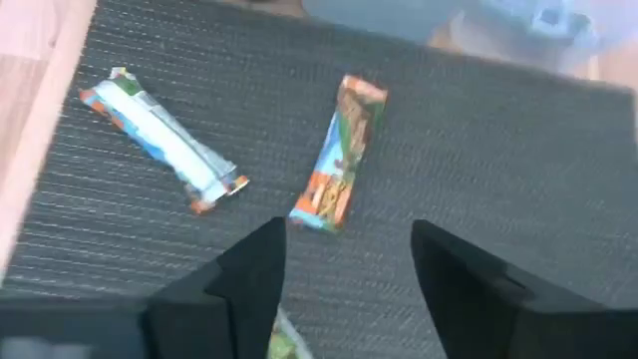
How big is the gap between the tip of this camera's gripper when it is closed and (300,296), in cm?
13.4

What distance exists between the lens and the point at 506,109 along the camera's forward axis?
28.1 cm

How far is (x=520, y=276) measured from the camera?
0.211 feet

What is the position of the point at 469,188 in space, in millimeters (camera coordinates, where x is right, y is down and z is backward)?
(123, 8, -261)

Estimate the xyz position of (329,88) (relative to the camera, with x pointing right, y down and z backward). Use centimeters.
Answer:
(0.9, -7.4, -26.3)

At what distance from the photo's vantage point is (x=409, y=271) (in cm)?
24.0

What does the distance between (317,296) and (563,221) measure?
215mm

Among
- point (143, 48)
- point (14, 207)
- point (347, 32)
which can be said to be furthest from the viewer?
point (347, 32)

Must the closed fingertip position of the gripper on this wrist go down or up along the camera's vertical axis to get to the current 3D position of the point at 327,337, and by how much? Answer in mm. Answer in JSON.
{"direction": "down", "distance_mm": 91}

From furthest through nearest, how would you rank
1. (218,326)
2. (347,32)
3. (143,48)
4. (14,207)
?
1. (347,32)
2. (143,48)
3. (14,207)
4. (218,326)

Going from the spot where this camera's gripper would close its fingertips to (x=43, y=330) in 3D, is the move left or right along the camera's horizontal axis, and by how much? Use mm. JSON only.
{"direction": "left", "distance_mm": 39}

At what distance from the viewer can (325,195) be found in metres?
0.225

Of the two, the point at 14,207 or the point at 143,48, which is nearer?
the point at 14,207

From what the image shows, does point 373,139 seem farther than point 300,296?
Yes

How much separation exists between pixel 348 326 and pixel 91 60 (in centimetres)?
27.3

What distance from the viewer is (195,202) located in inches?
8.76

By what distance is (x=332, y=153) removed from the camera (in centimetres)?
23.4

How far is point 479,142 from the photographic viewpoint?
271 millimetres

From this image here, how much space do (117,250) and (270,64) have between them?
17.7cm

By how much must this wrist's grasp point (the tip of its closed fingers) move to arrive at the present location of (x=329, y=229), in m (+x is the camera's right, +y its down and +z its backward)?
(-0.003, 0.017, -0.115)

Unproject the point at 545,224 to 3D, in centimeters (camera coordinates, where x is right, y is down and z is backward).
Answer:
(18.8, 3.8, -26.3)

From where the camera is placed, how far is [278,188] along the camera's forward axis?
9.44 inches

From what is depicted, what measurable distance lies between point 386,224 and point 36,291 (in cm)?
23.6

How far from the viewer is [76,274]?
0.206 metres

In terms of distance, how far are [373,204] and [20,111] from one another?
0.262 m

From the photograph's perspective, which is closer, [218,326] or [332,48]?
[218,326]

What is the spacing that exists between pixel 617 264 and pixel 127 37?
0.437 metres
